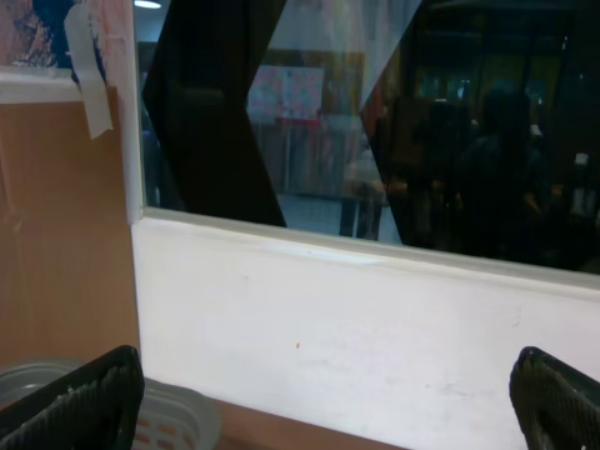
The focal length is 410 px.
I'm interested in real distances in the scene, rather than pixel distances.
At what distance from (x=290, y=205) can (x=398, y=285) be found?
9.24 inches

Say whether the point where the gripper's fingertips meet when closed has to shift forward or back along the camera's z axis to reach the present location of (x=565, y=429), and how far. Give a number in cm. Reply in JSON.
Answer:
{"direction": "back", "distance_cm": 2.1}

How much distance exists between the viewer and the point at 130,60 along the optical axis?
0.738m

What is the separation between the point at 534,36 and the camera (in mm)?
550

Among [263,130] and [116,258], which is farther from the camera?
[116,258]

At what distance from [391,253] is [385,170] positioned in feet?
0.457

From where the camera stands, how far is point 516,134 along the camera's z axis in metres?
0.588

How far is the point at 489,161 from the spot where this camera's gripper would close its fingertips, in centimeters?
60.4

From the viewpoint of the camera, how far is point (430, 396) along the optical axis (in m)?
0.705

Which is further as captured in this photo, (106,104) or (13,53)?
(106,104)

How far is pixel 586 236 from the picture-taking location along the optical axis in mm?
591

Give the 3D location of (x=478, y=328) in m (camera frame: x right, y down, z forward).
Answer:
(0.293, 0.169, 0.648)

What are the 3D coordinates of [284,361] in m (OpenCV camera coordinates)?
(-0.029, 0.263, 0.782)

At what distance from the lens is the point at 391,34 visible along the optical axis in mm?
609

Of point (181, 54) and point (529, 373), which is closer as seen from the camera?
point (529, 373)

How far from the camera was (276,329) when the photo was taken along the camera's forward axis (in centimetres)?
76.8

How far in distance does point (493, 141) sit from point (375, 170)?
18.6 centimetres

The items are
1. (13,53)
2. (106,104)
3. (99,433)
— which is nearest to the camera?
(99,433)

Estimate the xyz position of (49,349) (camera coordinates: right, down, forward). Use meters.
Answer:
(-0.392, 0.195, 0.655)

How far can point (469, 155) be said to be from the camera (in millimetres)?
617

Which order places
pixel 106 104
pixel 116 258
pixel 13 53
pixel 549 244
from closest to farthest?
1. pixel 13 53
2. pixel 549 244
3. pixel 106 104
4. pixel 116 258

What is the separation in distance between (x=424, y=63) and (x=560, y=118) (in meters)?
0.214

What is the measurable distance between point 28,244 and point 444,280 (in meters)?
0.626

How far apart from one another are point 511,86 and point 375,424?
62.9 centimetres

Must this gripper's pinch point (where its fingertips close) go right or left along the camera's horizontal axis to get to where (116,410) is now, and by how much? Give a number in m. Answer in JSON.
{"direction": "left", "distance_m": 0.043}

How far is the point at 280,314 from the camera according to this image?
29.81 inches

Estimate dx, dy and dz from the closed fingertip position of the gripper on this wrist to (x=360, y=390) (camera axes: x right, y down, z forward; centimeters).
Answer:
(10.9, 27.4, 65.1)
